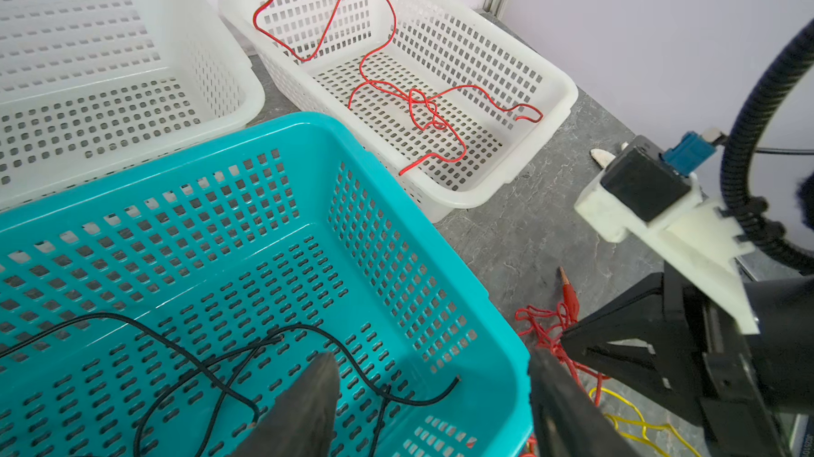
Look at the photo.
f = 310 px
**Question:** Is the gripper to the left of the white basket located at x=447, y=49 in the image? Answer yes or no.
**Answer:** Yes.

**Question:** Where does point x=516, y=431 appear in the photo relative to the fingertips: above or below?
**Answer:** Below.

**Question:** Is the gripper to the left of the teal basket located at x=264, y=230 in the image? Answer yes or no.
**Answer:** No.

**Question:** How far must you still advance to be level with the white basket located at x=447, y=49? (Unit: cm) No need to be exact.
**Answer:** 43 centimeters.

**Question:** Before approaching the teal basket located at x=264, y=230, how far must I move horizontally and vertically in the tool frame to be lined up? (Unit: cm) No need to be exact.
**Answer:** 15 centimeters left / 7 centimeters down.

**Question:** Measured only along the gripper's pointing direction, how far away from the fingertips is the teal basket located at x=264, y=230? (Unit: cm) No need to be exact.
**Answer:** 18 centimeters.

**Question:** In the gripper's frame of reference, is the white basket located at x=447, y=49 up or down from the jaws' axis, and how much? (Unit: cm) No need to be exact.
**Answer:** 6 centimeters up.

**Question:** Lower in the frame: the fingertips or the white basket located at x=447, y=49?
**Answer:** The fingertips.

